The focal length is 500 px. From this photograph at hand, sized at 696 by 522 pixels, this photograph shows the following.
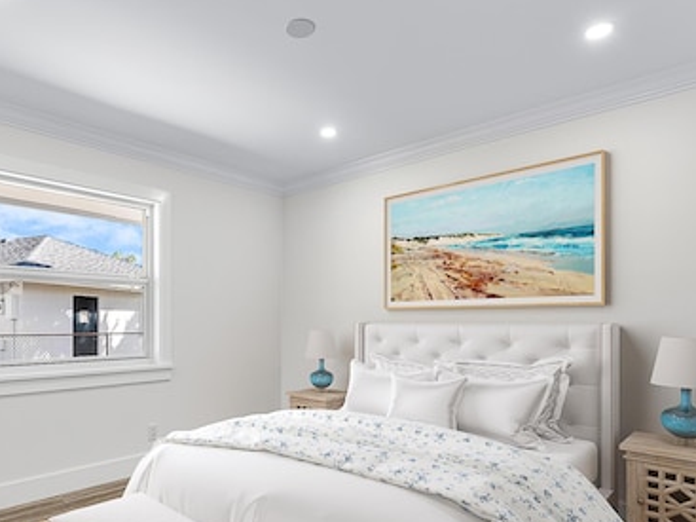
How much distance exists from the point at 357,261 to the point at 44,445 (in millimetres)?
2789

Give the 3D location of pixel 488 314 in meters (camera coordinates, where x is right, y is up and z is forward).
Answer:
(0.95, -0.39, 3.66)

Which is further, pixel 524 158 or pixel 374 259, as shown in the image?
pixel 374 259

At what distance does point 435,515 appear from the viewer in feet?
5.13

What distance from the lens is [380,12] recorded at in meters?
2.42

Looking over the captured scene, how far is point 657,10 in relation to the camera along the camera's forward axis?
255 centimetres

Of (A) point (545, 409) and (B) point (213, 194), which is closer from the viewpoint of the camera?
(A) point (545, 409)

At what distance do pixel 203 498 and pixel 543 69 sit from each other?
279 centimetres

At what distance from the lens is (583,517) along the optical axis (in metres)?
1.84

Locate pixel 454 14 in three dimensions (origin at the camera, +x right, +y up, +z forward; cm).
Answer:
(45, 108, 248)

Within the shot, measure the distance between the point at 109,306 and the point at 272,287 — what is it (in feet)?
5.22

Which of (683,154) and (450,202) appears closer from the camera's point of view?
(683,154)

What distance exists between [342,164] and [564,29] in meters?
2.14

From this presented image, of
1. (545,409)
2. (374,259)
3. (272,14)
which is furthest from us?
(374,259)

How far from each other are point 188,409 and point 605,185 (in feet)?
11.1

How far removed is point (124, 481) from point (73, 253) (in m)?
1.73

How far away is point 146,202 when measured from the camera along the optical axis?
12.8 ft

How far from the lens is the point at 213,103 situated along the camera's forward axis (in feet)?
10.5

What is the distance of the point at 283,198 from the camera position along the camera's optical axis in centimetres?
504

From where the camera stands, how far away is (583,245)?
3343 millimetres

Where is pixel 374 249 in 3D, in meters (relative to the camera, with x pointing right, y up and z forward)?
(0.19, 0.07, 4.32)

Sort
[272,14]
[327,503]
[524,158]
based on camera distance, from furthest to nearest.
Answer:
[524,158] → [272,14] → [327,503]

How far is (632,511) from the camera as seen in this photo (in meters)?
2.66
